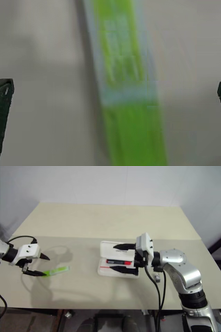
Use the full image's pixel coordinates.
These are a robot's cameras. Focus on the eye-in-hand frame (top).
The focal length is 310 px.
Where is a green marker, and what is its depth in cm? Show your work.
Position in the image: (121, 53)
Endpoints: (93, 59), (147, 50)
Span in the image = sqrt((147 - 93)^2 + (59 - 50)^2) = 55 px
Physical span ≈ 2.7 cm
Distance = focal length * physical span / span in the image = 310 * 2.7 / 55 = 15.2 cm
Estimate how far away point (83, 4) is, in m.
0.155
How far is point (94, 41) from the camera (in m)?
0.151
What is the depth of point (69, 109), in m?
0.156
